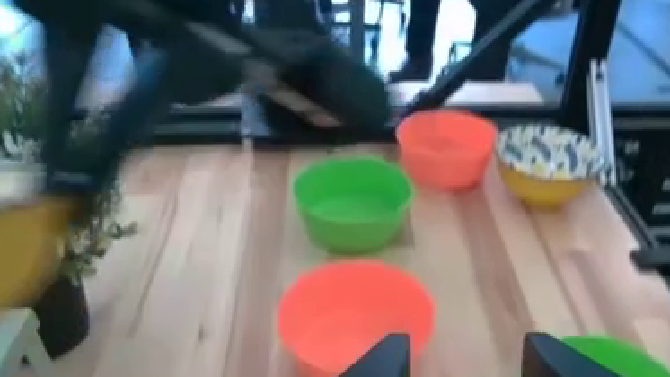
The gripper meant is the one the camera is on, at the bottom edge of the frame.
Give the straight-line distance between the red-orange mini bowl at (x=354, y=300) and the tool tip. 39 centimeters
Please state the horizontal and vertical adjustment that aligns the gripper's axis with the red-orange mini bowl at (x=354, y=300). left by 6 centimeters / down by 14 centimeters
